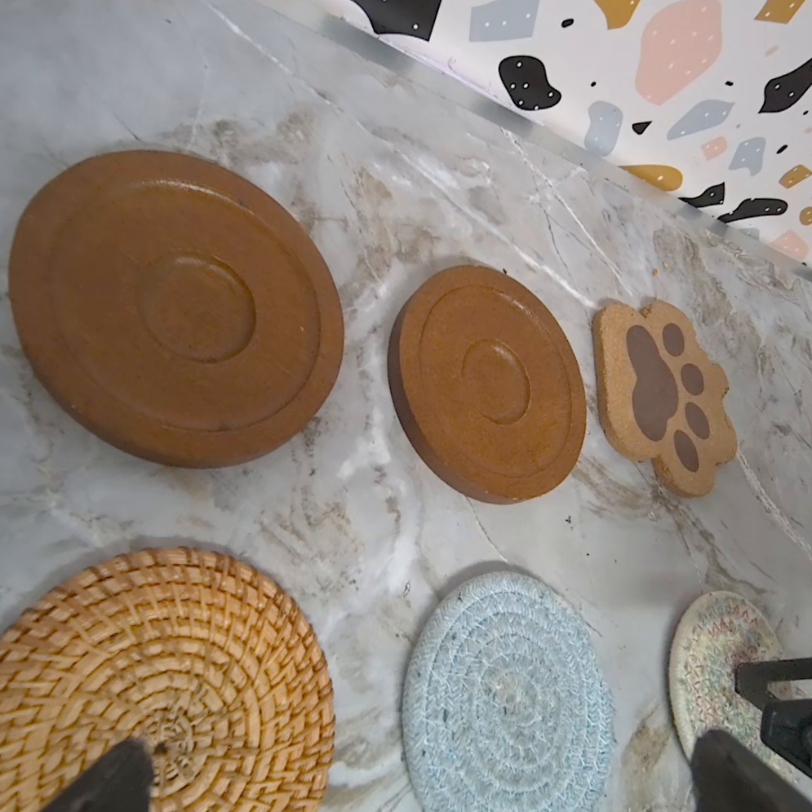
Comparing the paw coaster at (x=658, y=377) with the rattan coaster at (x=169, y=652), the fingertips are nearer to the rattan coaster.
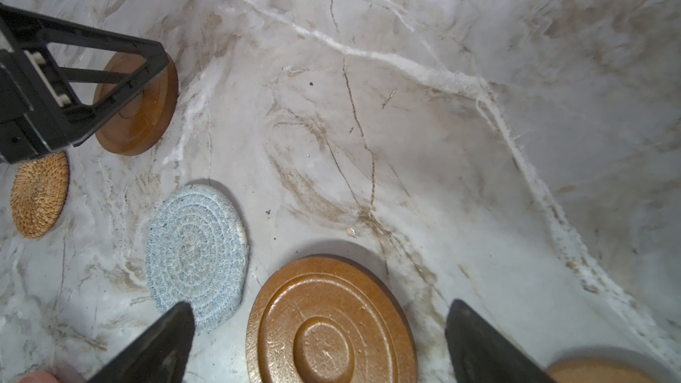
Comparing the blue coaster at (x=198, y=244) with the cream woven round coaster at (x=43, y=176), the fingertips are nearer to the blue coaster.
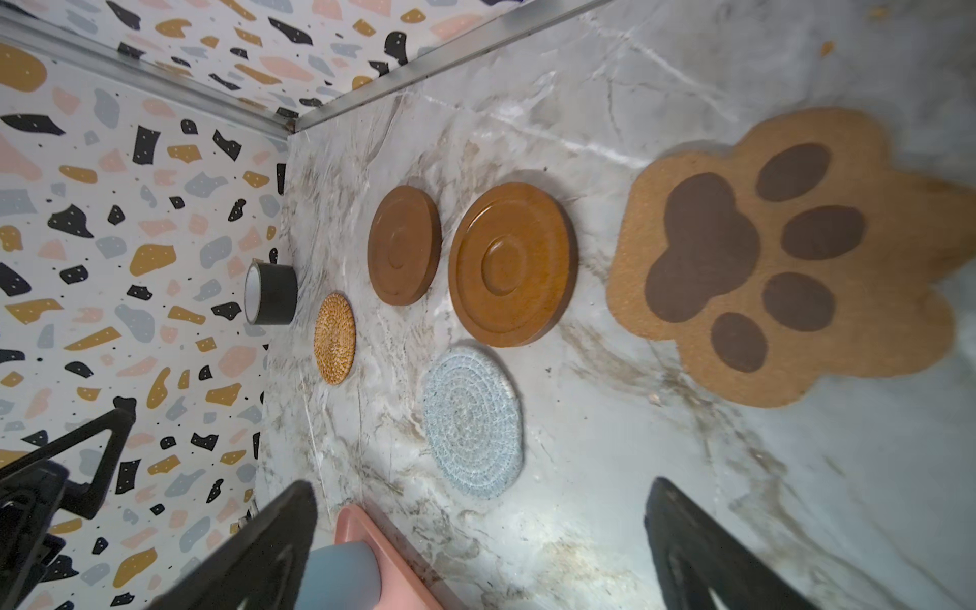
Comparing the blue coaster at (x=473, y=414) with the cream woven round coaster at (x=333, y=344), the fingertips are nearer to the blue coaster.
